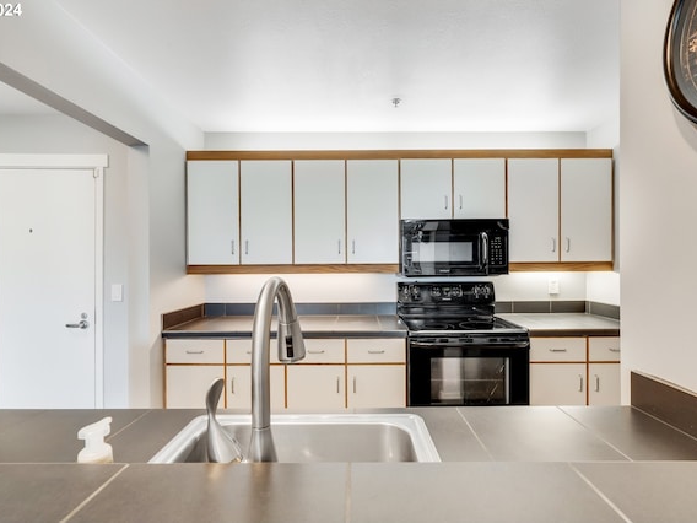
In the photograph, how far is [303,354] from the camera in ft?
2.99

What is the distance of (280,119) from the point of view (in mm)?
3088

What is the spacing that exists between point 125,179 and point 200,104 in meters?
0.77

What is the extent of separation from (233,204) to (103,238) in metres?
0.93

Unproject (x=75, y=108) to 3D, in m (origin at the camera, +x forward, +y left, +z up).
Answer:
(1.92, 1.28, 0.72)

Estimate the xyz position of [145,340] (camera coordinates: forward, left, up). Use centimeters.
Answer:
(263, 131, -51)

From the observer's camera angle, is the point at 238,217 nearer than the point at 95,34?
No

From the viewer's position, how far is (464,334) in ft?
8.78

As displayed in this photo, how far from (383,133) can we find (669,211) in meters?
2.74

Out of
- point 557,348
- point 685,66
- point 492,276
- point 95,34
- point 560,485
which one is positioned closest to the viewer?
point 560,485

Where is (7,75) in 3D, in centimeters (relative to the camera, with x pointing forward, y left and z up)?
(157, 130, 71)

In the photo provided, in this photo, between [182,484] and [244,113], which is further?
[244,113]

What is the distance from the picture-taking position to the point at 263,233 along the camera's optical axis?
3.12 metres

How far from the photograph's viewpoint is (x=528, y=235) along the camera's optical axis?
10.1ft

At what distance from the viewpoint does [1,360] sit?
9.58 feet

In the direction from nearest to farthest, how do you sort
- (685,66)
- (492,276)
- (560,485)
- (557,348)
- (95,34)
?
(560,485)
(685,66)
(95,34)
(557,348)
(492,276)

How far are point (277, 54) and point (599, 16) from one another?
1.54 metres

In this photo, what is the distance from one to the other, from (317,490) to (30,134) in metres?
3.57

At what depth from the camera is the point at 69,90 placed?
1845 mm

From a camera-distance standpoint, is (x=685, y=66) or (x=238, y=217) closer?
(x=685, y=66)

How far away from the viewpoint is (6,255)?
9.63 feet

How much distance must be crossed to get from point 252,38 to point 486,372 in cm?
242

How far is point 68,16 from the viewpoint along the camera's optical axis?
72.0 inches
